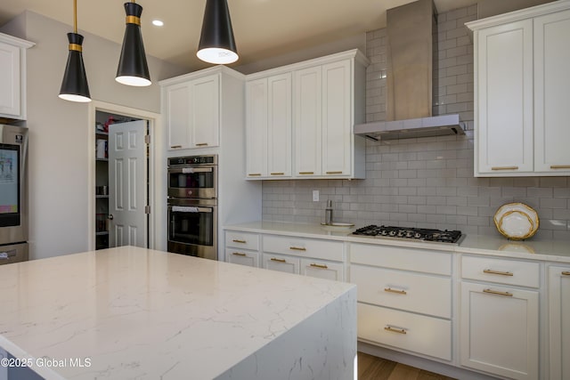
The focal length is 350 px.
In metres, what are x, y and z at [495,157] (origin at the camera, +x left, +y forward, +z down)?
(-1.47, 2.41, -0.23)

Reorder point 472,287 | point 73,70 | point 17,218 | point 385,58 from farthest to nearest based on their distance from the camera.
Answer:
point 385,58 → point 17,218 → point 472,287 → point 73,70

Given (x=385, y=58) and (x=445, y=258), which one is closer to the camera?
(x=445, y=258)

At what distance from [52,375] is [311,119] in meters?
2.83

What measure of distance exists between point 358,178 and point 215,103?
1.60 meters

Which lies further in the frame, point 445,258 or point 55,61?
point 55,61

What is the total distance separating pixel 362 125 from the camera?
9.12 feet

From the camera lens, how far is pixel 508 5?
105 inches

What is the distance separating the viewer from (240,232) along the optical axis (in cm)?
338

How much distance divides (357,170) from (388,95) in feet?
2.27

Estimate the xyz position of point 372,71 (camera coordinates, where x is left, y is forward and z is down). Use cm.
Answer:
(-83, 327, -112)

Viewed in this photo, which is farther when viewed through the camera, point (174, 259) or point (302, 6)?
point (302, 6)

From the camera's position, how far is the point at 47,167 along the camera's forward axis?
9.65ft

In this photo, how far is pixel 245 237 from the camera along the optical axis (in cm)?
334

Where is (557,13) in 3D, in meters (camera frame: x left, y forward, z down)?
(-1.75, 2.21, -1.13)

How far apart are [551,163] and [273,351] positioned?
7.52 ft

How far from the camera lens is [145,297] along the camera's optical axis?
1.25 metres

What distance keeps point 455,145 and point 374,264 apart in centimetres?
122

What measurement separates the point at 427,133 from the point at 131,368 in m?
2.73

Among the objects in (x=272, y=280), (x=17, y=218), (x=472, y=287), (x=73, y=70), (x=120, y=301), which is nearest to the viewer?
(x=120, y=301)

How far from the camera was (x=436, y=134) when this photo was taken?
114 inches

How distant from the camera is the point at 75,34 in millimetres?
1855

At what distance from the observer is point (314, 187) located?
365 centimetres
